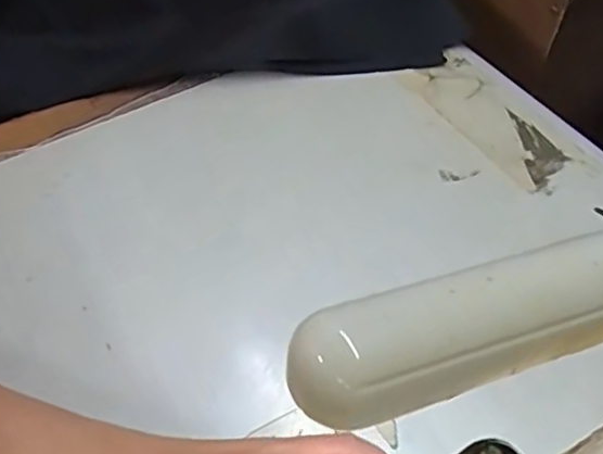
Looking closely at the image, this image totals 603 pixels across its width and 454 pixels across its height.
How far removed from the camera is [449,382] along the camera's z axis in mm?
133

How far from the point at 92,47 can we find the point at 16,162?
18.8cm

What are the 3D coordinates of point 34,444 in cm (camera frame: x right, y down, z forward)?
(-11.2, 9.0, 27.2)

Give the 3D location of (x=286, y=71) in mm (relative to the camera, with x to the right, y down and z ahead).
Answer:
(-12, -122, 501)

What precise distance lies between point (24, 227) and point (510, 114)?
34.3 centimetres

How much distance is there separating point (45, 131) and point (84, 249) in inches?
4.40

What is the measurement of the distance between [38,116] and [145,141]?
8.2cm

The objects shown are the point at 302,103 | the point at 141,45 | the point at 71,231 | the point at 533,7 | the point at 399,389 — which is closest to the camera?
the point at 399,389

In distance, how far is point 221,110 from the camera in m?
0.48

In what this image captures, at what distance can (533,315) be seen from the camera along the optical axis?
0.14 meters

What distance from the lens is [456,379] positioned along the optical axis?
13.3 cm

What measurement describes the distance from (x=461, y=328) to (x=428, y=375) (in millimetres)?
12

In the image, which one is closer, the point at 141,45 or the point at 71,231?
the point at 71,231

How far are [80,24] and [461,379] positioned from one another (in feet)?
1.88

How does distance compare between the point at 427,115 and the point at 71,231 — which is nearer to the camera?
the point at 71,231

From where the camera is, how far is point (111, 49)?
0.57 meters

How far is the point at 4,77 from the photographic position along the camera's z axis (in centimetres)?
48.2

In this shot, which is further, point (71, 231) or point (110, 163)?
point (110, 163)

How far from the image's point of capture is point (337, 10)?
54.7cm

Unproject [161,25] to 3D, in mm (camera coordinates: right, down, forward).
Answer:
(-145, -208, 650)

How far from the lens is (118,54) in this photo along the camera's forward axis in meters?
0.58

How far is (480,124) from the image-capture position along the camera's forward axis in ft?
1.53

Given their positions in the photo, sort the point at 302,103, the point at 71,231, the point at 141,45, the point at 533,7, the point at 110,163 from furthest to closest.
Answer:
the point at 533,7 → the point at 141,45 → the point at 302,103 → the point at 110,163 → the point at 71,231
